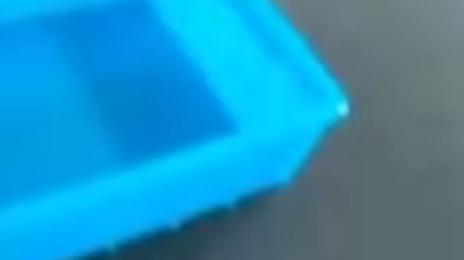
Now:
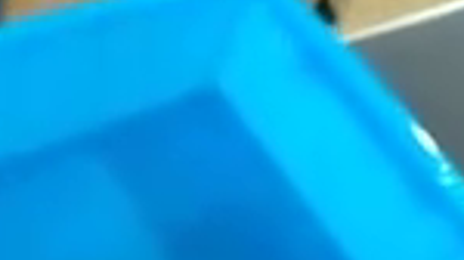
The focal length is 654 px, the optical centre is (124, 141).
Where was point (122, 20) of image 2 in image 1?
out of view
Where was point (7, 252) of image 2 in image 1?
out of view
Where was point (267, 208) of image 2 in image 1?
[179, 83]
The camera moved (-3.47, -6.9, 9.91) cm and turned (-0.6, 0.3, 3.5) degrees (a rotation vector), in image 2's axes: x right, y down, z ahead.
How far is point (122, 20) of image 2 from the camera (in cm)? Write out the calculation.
In image 1: out of view, so can't triangulate
Estimated depth: about 24.3 cm
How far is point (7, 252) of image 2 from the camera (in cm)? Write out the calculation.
In image 1: out of view, so can't triangulate
Estimated depth: about 24.6 cm
